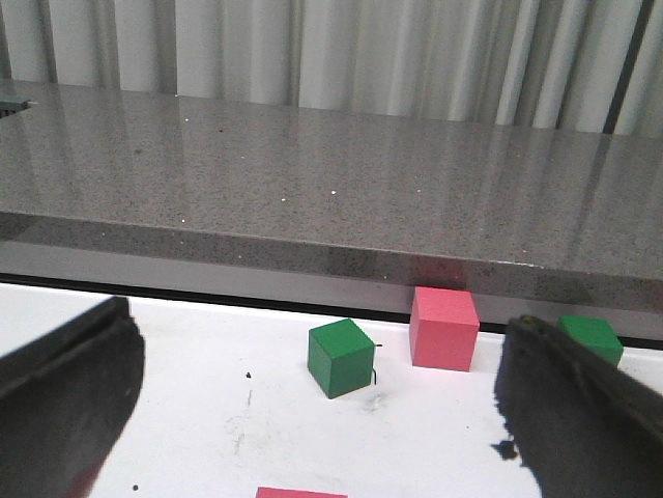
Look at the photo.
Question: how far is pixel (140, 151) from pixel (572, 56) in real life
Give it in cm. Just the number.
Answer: 87.6

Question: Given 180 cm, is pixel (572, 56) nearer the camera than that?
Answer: Yes

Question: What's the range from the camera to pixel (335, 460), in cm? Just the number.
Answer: 42.7

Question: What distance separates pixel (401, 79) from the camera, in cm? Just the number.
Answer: 110.0

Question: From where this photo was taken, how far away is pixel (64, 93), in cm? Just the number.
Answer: 110.4

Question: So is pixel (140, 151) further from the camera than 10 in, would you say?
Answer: Yes

